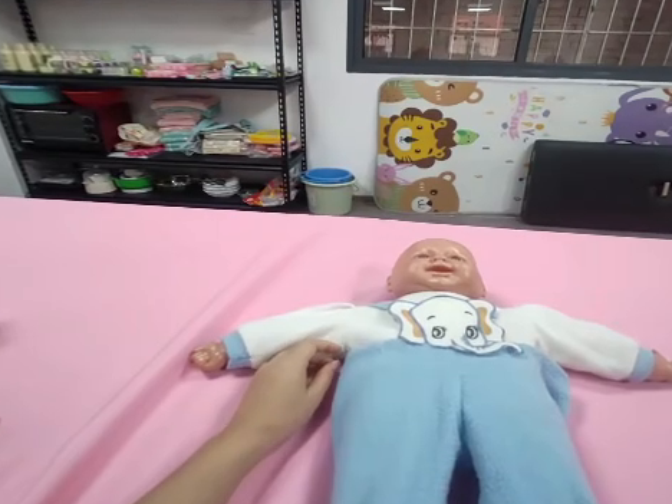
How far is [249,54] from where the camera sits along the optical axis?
203.7cm

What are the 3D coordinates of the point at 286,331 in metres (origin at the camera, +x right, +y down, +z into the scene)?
(-0.049, 0.106, 0.499)

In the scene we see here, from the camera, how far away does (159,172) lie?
2512 mm

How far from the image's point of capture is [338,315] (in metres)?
0.500

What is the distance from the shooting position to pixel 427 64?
201.3cm

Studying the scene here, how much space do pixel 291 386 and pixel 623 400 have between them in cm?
32.1

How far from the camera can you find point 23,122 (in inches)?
96.50

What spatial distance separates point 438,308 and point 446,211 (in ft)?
6.762

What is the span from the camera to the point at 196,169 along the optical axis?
7.917 ft

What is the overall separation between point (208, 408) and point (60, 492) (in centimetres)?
11.9

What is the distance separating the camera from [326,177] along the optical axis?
2.282m

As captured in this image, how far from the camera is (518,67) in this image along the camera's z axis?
6.680 ft

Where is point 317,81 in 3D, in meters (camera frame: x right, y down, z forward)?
(-0.089, -1.106, 2.123)

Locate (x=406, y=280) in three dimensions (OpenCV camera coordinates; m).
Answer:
(0.082, 0.041, 0.525)

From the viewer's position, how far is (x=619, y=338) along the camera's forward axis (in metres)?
0.475
